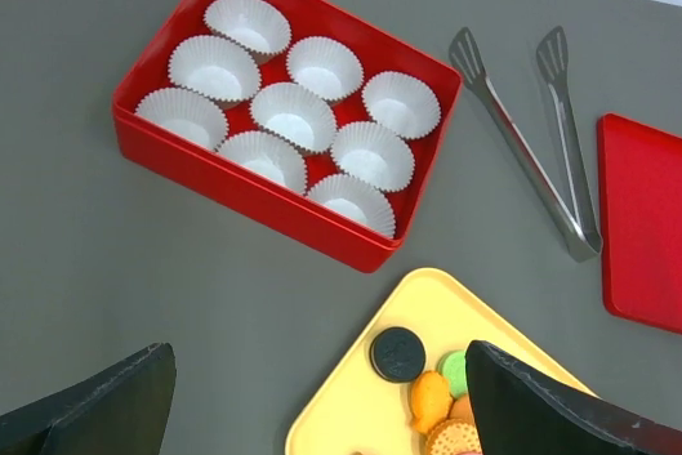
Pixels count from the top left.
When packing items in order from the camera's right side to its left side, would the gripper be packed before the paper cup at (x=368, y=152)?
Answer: no
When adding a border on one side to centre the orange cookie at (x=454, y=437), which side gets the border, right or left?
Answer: right
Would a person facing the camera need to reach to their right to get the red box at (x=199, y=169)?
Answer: yes
